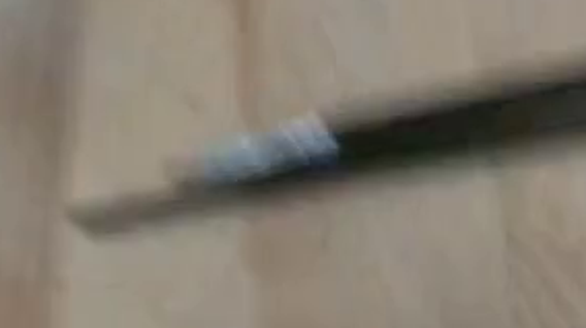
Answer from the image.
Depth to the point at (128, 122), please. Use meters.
Roughly 0.159 meters.
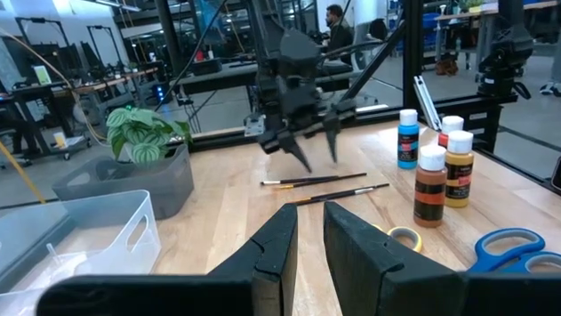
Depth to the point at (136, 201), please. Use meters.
Roughly 0.388 meters.
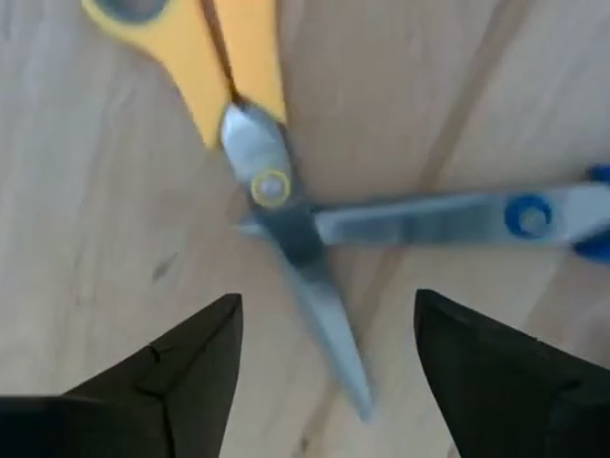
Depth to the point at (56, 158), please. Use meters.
Roughly 0.128 meters.
